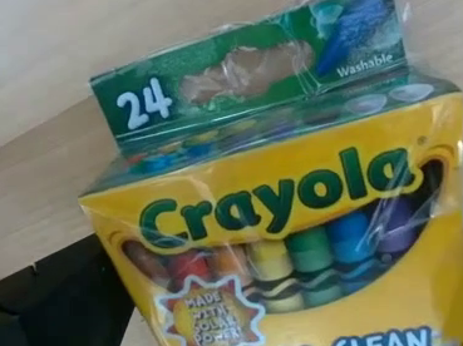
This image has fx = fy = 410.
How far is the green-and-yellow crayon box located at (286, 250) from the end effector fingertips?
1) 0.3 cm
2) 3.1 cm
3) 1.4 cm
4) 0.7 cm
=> 2
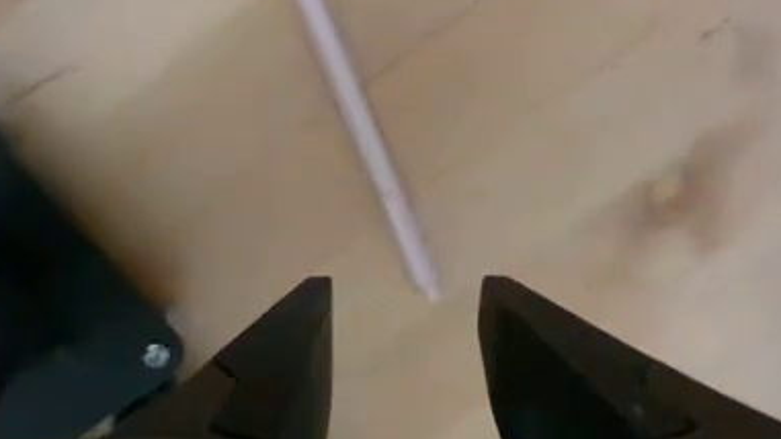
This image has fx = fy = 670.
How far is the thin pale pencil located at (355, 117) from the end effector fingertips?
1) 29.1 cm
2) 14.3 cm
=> 2
